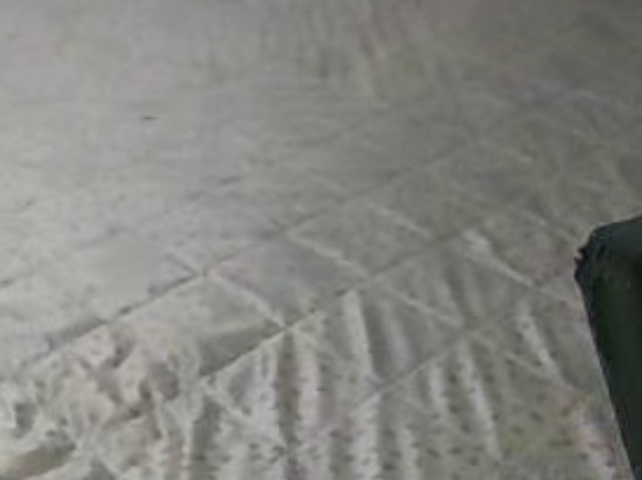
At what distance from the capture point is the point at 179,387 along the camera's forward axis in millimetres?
678

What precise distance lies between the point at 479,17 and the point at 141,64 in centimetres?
46.6

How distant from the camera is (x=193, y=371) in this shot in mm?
693

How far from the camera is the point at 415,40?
1223 mm

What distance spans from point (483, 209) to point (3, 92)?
1.790 feet

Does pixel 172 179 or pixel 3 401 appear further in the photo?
pixel 172 179

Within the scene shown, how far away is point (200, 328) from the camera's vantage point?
73.3 cm

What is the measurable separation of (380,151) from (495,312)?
0.265 m

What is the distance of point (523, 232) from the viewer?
87.6 centimetres

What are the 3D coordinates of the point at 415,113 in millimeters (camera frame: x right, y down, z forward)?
(102, -138, 1061)

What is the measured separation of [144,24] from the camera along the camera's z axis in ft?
4.045

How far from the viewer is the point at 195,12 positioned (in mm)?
1272

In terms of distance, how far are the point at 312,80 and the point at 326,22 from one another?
17.9 centimetres

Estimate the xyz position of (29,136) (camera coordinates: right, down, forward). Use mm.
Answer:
(-305, -107, 968)

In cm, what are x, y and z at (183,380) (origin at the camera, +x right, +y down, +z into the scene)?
(-9.9, 10.2, 68.5)

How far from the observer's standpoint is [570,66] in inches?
46.52

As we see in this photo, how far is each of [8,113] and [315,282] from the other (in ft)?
1.431

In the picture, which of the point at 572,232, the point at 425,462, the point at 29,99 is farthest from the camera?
the point at 29,99

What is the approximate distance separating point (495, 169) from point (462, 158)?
1.38 inches

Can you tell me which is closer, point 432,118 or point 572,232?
point 572,232

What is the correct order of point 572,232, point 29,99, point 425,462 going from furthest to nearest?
point 29,99, point 572,232, point 425,462

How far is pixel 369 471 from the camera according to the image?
62.9cm

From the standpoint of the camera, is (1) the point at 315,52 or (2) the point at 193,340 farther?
(1) the point at 315,52
